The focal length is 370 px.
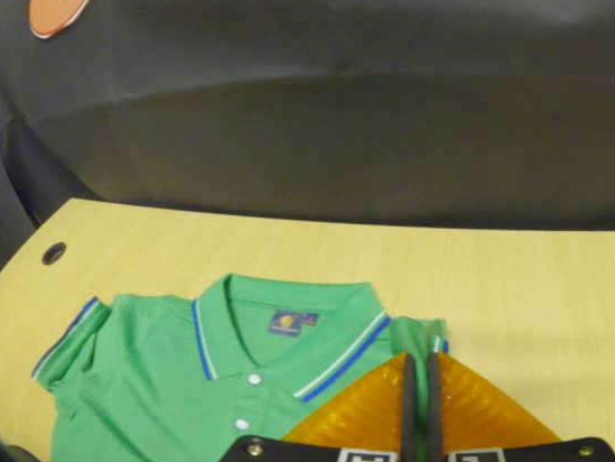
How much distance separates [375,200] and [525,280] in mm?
178

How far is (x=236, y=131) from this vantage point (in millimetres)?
365

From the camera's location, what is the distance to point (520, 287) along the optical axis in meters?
0.262

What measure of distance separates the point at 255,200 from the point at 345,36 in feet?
0.786

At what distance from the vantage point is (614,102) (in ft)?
0.645

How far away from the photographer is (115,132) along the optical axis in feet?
1.426

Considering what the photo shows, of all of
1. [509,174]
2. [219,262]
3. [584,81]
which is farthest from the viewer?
[219,262]

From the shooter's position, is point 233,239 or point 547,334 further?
point 233,239

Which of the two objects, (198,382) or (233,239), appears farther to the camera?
(233,239)

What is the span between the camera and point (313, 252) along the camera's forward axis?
0.366 metres

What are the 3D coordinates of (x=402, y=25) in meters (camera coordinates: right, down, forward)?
(0.063, -0.181, 0.230)

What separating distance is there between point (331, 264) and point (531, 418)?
27.5cm

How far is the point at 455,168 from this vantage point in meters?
0.308

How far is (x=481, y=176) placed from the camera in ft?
0.998

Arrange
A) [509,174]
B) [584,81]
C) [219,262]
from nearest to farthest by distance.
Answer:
[584,81], [509,174], [219,262]

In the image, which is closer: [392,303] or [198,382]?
[198,382]

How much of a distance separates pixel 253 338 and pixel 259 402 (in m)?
0.067

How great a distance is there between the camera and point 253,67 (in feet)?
1.000

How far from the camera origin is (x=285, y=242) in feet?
1.276

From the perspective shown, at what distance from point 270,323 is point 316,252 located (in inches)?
4.05

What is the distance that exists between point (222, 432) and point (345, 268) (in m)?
0.203

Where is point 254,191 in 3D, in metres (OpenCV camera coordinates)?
(-0.064, -0.051, 0.421)

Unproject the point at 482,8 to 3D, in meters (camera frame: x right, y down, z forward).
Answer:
(0.117, -0.190, 0.195)
